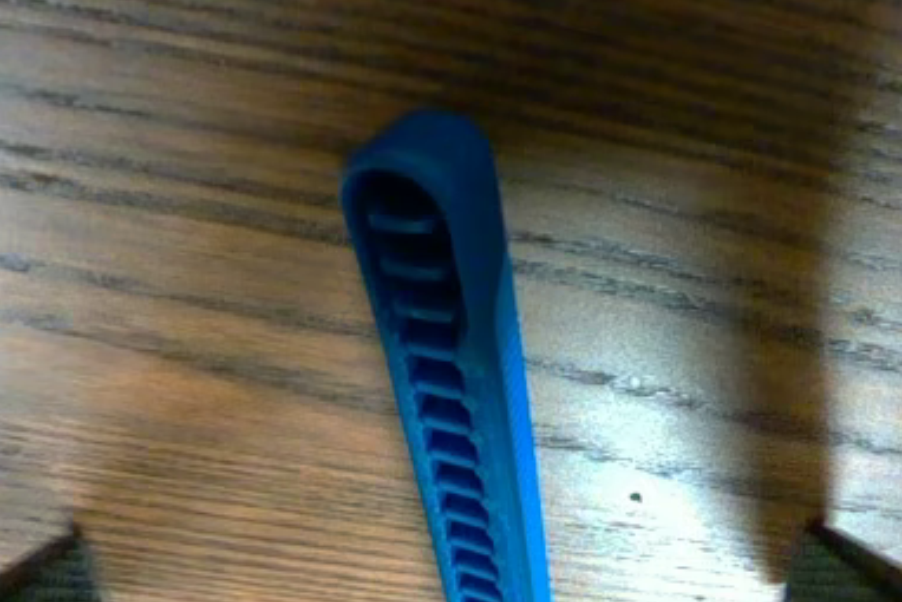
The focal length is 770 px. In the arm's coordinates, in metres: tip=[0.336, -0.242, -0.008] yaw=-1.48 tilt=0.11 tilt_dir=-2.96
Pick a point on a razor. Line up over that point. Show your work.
Razor: at (463, 463)
Where the gripper would land: (448, 572)
Error right in the picture ≈ 0.002 m
Error up in the picture ≈ 0.028 m
Picture right, in the arm's axes = (cos(yaw), sin(yaw)) = (cos(-1.48), sin(-1.48)) = (0.091, -0.996)
Picture up, in the arm's axes = (-sin(yaw), cos(yaw)) = (0.996, 0.091)
Move = error right × picture right + error up × picture up = 0.002 × (0.091, -0.996) + 0.028 × (0.996, 0.091) = (0.028, 0.001) m
Goal = tip + move = (0.336, -0.242) + (0.028, 0.001) = (0.364, -0.241) m
Distance to move = √(0.028² + 0.001²) = 0.028 m
Lined up to begin with (within 0.02 m)? 0.028 ≥ 0.02, so no
